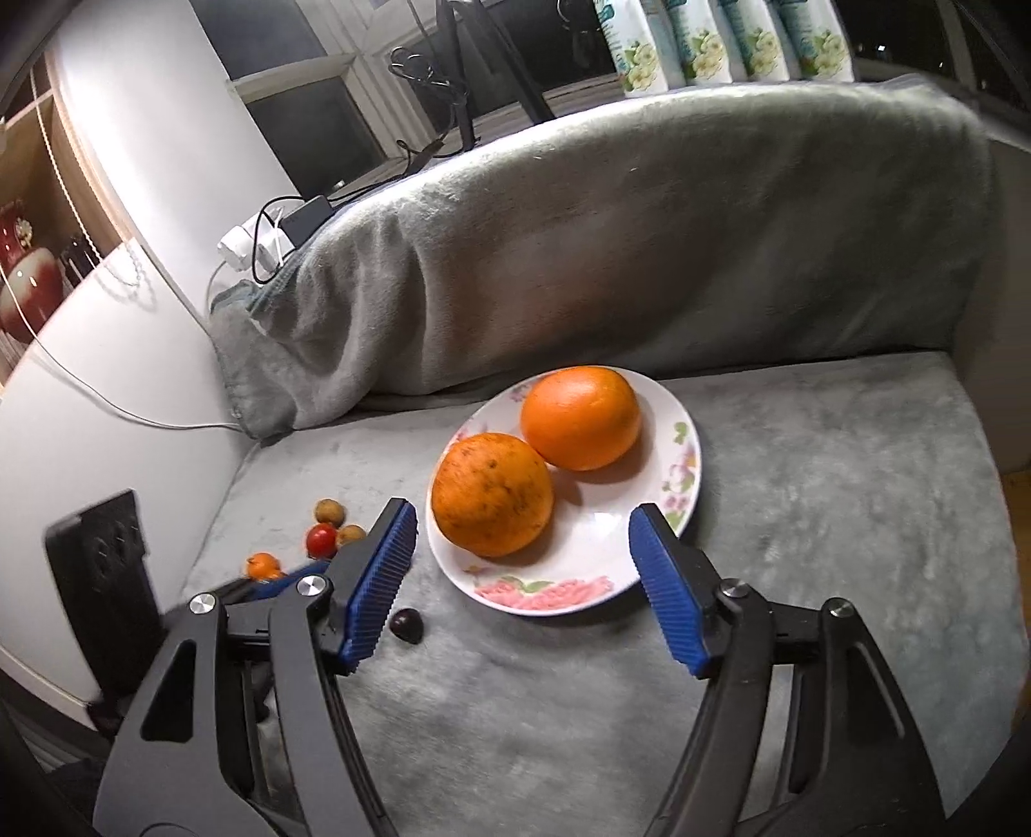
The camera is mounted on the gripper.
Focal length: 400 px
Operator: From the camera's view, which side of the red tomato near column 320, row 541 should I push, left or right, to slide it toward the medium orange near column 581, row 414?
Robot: Left
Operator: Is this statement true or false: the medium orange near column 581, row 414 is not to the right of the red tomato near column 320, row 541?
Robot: False
